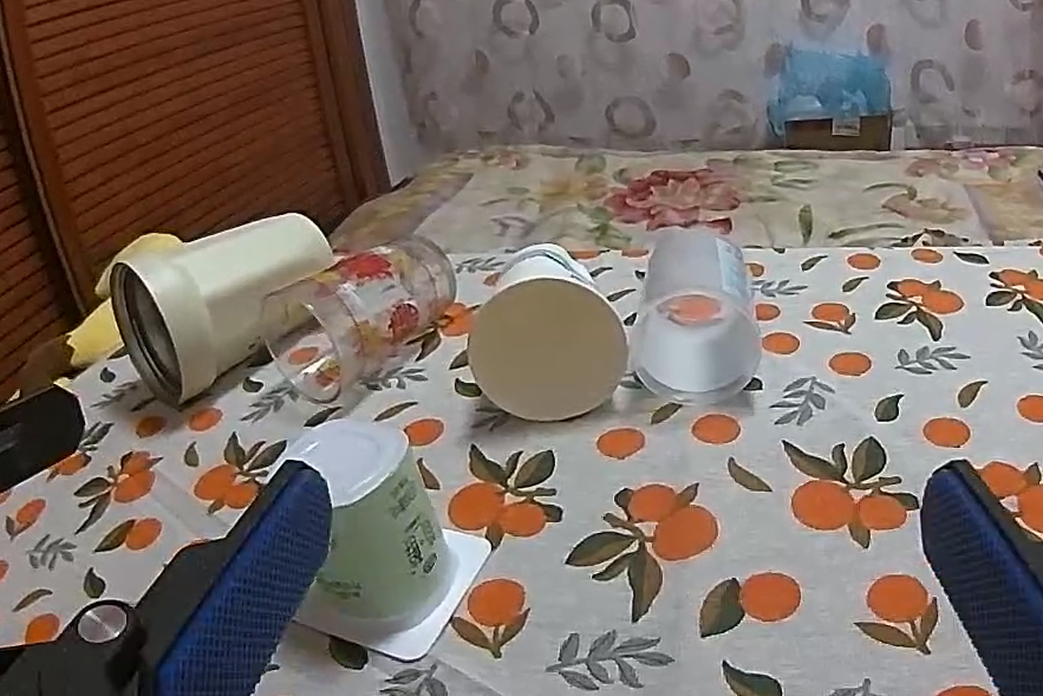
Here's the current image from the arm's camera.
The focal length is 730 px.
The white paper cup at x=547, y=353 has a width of 70mm.
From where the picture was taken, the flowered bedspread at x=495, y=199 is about 1402mm away.
